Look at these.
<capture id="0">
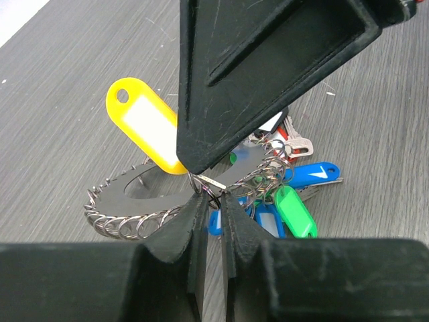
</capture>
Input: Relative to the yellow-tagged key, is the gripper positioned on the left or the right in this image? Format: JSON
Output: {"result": "right"}
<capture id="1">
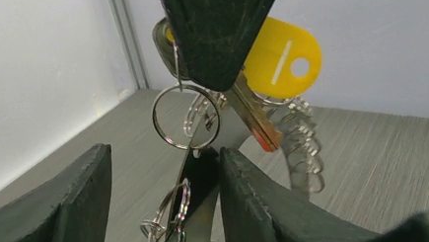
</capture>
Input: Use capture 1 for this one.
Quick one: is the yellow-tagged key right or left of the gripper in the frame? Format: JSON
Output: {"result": "right"}
